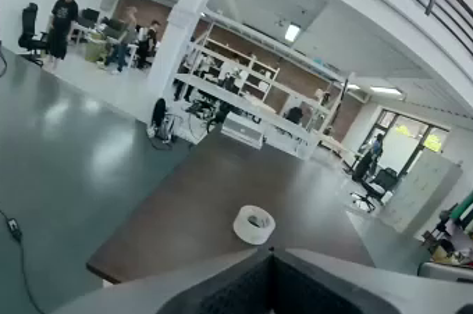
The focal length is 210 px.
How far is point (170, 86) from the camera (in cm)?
261.9
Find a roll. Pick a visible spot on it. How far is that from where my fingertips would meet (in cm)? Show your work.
Where the fingertips would meet: pixel (281, 247), depth ~ 11.0 cm
Roll: pixel (252, 231), depth ~ 54.4 cm
Ahead = object depth - fingertip depth = 54.4 - 11.0 = 43.4 cm
Right of the fingertips ~ -4.8 cm
Down from the fingertips ~ 16.5 cm
Total distance = sqrt(ahead**2 + right**2 + down**2) = sqrt(43.4**2 + (-4.8)**2 + 16.5**2) = 46.7 cm
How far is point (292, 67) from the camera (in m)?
5.403
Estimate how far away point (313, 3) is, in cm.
312.2
